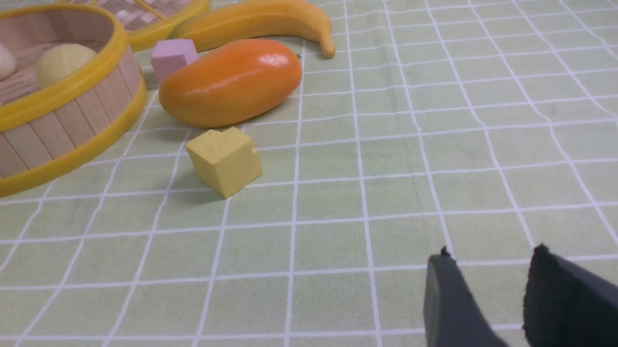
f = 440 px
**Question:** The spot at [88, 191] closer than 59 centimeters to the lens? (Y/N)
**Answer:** Y

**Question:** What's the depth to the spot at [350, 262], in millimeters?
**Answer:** 270 millimeters

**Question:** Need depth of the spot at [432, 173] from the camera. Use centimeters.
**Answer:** 31.8 centimeters

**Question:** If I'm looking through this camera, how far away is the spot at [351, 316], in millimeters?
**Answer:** 244 millimeters

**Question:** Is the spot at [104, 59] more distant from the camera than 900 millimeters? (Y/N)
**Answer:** N

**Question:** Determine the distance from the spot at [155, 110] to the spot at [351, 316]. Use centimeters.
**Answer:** 28.1 centimeters

